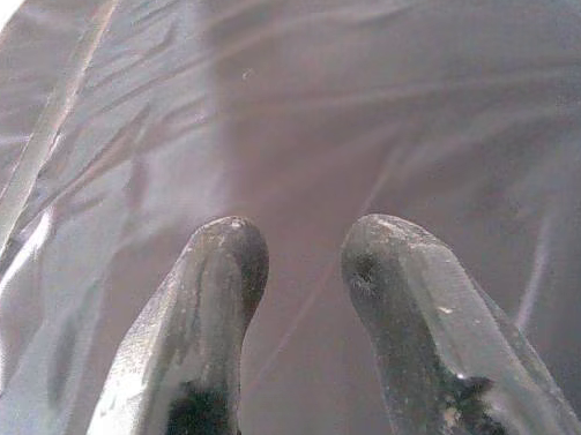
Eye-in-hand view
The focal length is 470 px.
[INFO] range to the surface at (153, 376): 58 mm
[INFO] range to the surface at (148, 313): 69 mm
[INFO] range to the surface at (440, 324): 63 mm
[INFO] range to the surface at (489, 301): 68 mm
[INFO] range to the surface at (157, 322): 65 mm
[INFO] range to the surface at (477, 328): 63 mm
